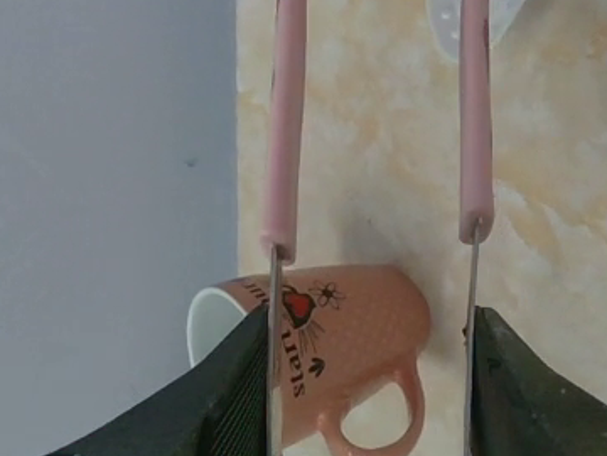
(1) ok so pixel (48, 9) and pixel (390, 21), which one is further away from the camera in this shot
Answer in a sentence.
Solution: Of pixel (48, 9) and pixel (390, 21), the camera is farther from pixel (48, 9).
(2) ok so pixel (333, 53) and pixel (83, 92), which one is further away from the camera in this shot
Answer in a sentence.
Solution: Of pixel (333, 53) and pixel (83, 92), the camera is farther from pixel (83, 92).
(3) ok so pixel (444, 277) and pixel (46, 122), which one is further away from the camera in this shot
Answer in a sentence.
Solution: Of pixel (444, 277) and pixel (46, 122), the camera is farther from pixel (46, 122).
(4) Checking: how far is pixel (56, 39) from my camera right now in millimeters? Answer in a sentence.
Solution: The distance from the camera to pixel (56, 39) is 407 millimetres.
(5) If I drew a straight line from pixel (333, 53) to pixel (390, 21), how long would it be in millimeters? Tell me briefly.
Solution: Straight-line distance, pixel (333, 53) to pixel (390, 21): 42 millimetres.
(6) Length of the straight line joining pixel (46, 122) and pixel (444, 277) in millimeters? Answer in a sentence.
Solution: As the crow flies, pixel (46, 122) to pixel (444, 277) is 244 millimetres.
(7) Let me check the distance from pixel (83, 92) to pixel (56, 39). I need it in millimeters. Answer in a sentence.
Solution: Pixel (83, 92) and pixel (56, 39) sit about 31 millimetres from each other.
